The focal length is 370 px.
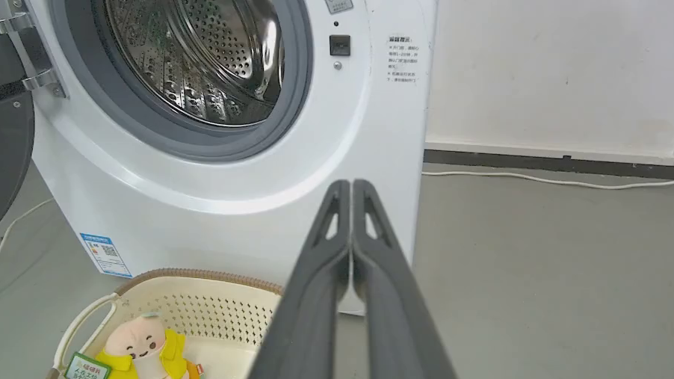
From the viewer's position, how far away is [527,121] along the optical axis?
0.91 m

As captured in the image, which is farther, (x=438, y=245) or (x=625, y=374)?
(x=438, y=245)

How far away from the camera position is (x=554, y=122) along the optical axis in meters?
0.90

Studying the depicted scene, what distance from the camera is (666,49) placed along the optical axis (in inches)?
29.51

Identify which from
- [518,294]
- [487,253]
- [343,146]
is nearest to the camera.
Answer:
[343,146]

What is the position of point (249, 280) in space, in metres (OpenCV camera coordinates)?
(-0.131, 0.137, 0.563)

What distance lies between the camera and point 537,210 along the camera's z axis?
871 mm

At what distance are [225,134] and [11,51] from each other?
27.7cm

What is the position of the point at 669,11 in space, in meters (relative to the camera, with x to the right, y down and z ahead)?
(0.693, -0.370, 0.707)

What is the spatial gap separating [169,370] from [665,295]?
85.6 cm

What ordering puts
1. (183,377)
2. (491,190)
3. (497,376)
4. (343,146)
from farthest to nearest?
(491,190)
(497,376)
(183,377)
(343,146)

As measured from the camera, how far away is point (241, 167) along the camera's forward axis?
1.700ft

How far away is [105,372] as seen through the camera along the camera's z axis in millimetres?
474

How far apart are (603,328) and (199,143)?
734 millimetres

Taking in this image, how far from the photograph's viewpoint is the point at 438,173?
3.322 ft

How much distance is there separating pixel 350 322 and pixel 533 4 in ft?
2.46

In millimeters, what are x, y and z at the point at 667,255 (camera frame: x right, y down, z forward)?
(685, 137, 735)

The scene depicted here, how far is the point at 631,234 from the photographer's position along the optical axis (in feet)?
2.59

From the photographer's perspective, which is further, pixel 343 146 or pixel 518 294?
pixel 518 294

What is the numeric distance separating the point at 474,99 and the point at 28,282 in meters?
1.10

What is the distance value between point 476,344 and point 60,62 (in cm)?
76.1

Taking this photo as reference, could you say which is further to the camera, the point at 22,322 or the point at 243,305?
the point at 22,322

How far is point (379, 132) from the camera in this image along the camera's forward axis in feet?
1.37
